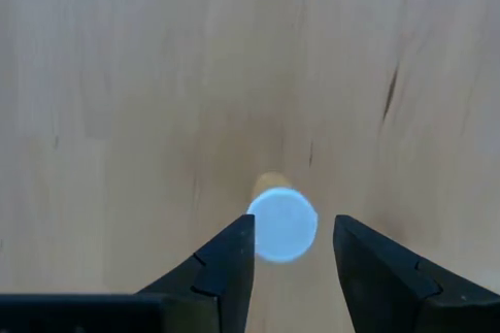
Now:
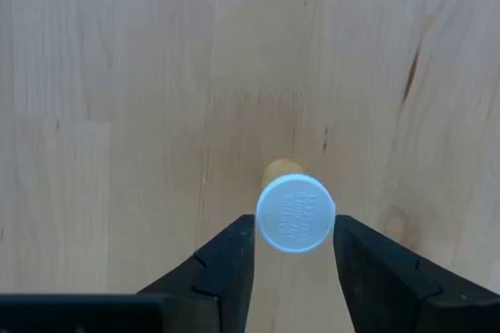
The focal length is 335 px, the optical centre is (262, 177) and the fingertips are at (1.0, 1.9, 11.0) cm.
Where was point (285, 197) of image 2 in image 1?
[270, 211]
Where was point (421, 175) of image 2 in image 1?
[401, 185]
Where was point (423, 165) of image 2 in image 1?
[403, 175]
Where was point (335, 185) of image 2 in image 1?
[321, 195]
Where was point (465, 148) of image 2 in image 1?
[442, 160]
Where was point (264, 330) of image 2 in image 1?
out of view
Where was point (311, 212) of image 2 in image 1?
[295, 224]
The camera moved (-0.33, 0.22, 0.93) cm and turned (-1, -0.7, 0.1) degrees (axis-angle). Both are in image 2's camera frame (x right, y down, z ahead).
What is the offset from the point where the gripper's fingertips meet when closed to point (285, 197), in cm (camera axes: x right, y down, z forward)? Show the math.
Match in image 1: (270, 211)
Lens distortion: small
Corrected for the turn = (270, 211) rotated by (1, 0.7, -0.1) degrees = (274, 205)
Shift in x = 274 - 285 = -11 px
Pixels from centre = 274 - 262 = 12 px
Depth = (focal length * move right - pixels from centre * move ahead) / shift = (335 * (-0.33) - 12 * 0.93) / (-11) = (-110.55 - 11.16) / (-11) = -121.71 / (-11) = 11.1 cm
Right of the camera = (x - centre x) * depth / focal length = (285 - 262) * 11.1 / 335 = 0.8 cm
Down from the camera = (y - centre y) * depth / focal length = (197 - 177) * 11.1 / 335 = 0.7 cm
From the fingertips = (right, down, depth) - fingertips = (0.8, 0.7, 11.1) - (1.0, 1.9, 11.0) = (-0.2, -1.2, 0.1) cm
Between the fingers? maybe
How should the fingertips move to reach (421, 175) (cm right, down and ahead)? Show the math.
Match in image 1: (401, 185)
Lens distortion: small
Corrected for the turn = (401, 185) rotated by (1, 0.7, -0.1) degrees = (406, 179)
Shift in x = 406 - 421 = -15 px
Pixels from centre = 406 - 262 = 144 px
Depth = (focal length * move right - pixels from centre * move ahead) / shift = (335 * (-0.33) - 144 * 0.93) / (-15) = (-110.55 - 133.92) / (-15) = -244.47 / (-15) = 16.3 cm
Right of the camera = (x - centre x) * depth / focal length = (421 - 262) * 16.3 / 335 = 7.7 cm
Down from the camera = (y - centre y) * depth / focal length = (175 - 177) * 16.3 / 335 = -0.1 cm
From the fingertips = (right, down, depth) - fingertips = (7.7, -0.1, 16.3) - (1.0, 1.9, 11.0) = (6.7, -2.0, 5.3) cm
Between the fingers? no
